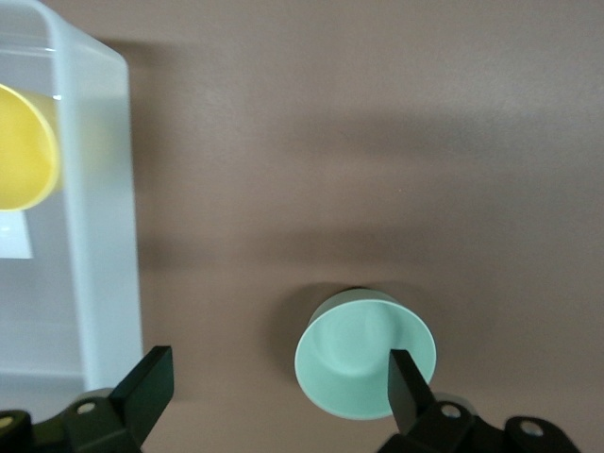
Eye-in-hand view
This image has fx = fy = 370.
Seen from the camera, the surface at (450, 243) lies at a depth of 327 millimetres.
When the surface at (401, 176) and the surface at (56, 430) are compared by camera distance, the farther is the surface at (401, 176).
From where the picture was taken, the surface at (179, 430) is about 380 millimetres away.
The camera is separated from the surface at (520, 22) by 276 millimetres.
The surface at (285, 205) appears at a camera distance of 313 millimetres.
